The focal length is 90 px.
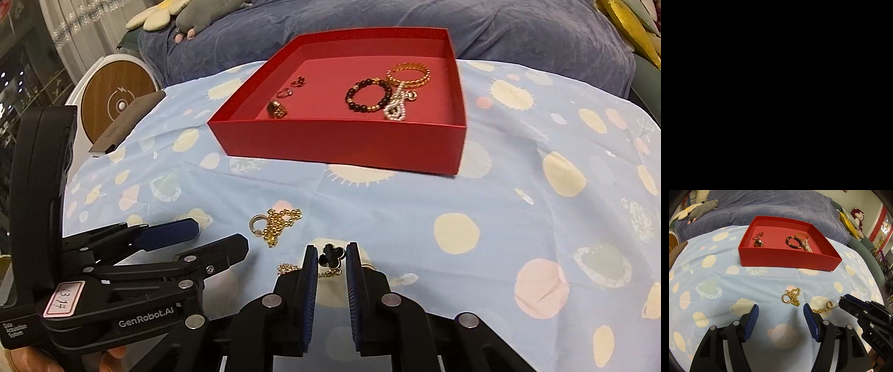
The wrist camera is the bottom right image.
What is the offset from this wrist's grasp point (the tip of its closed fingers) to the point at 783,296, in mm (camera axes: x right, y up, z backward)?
(4, 13, -21)

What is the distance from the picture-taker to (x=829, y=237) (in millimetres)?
770

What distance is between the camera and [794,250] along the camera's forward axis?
150 mm

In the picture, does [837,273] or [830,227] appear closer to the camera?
[837,273]

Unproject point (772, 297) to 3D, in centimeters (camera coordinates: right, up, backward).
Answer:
(-1.6, -2.3, -14.7)

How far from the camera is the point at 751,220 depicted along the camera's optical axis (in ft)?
1.835

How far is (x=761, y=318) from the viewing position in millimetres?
123

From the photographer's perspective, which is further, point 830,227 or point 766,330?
point 830,227

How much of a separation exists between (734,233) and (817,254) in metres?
0.283

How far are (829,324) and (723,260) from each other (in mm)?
229

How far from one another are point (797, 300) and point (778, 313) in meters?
0.042

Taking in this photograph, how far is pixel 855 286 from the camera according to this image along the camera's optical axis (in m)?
0.218

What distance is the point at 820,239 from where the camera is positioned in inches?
10.12

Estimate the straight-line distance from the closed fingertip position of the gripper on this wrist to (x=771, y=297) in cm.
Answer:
2.7

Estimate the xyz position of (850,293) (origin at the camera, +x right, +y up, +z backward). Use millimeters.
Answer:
(202, -27, -196)

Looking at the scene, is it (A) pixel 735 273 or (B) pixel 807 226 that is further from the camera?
(B) pixel 807 226

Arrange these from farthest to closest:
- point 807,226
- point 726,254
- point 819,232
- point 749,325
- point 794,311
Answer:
1. point 807,226
2. point 819,232
3. point 726,254
4. point 794,311
5. point 749,325

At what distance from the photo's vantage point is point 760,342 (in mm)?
103

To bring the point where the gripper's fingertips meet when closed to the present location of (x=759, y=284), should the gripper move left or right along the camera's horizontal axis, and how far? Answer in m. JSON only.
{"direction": "left", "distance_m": 0.040}

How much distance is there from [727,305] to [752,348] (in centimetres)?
7.8

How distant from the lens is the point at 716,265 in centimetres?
15.7

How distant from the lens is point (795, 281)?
6.86 inches

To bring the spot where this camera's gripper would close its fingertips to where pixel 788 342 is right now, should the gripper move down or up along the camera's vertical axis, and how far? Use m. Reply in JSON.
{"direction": "down", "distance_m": 0.055}

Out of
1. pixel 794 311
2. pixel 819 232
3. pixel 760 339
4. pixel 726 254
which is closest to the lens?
pixel 760 339

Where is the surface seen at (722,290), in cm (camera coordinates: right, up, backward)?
(-10.7, -1.2, -13.1)

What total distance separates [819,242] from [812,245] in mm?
33

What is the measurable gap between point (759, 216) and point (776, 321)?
35.7cm
